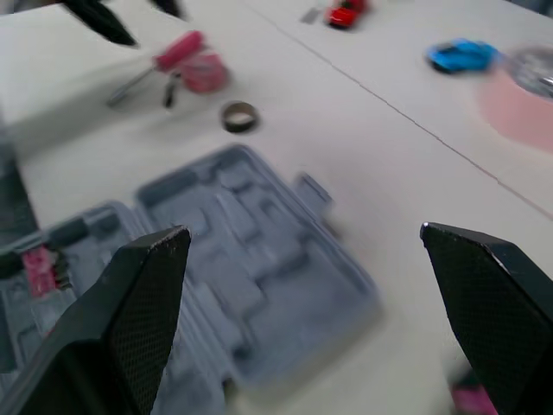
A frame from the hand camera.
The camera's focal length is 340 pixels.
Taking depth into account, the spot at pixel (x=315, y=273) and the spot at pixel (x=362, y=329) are 54 millimeters apart.
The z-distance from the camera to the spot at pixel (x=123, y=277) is 66 millimeters.
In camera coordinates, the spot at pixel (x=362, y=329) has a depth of 241 millimeters.
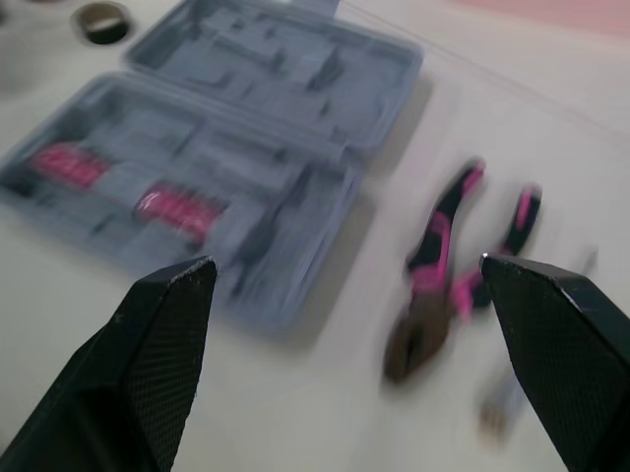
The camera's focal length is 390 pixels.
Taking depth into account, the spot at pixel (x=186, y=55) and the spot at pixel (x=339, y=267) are 215 millimeters apart.
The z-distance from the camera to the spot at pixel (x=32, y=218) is 214 millimeters.
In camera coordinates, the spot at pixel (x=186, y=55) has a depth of 302 millimeters.
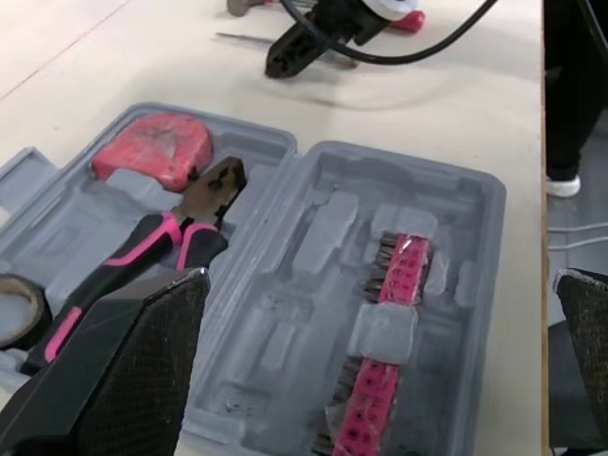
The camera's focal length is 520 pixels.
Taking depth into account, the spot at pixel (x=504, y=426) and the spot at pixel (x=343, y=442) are 72 millimeters apart.
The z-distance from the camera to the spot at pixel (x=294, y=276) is 264 millimeters.
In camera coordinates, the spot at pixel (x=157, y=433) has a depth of 76 millimeters.
